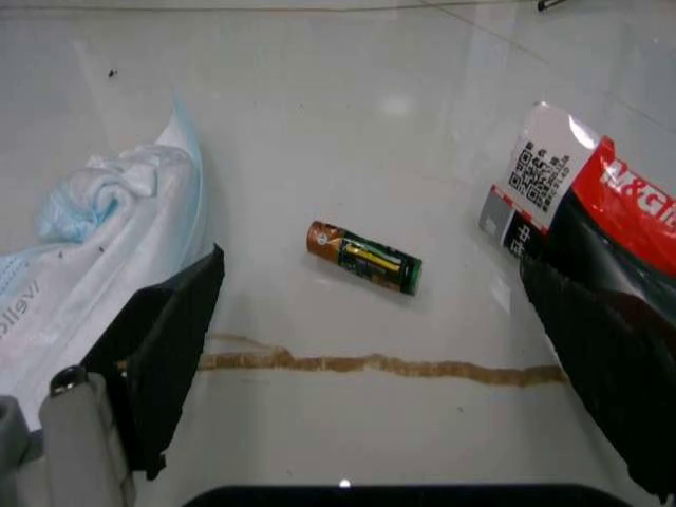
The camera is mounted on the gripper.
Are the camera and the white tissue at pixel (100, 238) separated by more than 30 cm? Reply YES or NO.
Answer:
NO
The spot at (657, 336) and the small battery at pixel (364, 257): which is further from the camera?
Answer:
small battery at pixel (364, 257)
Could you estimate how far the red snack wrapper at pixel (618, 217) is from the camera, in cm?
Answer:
9.0
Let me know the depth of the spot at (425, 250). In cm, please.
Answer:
12.9
